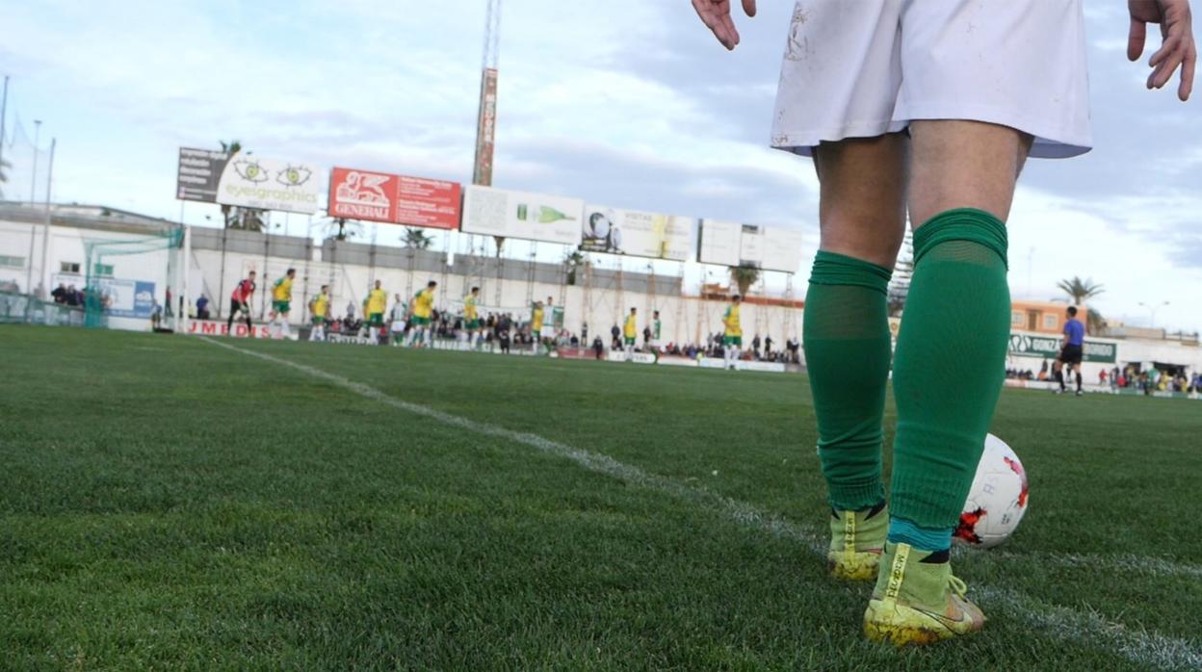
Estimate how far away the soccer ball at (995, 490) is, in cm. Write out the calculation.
Edges: (1003, 440), (968, 545)
Actual span: about 26.2 cm
Apparent span = sqrt((1003 - 968)^2 + (545 - 440)^2) = 111 px
Focal length: about 980 px
Depth = focal length * actual span / apparent span = 980 * 26.2 / 111 = 231.3 cm
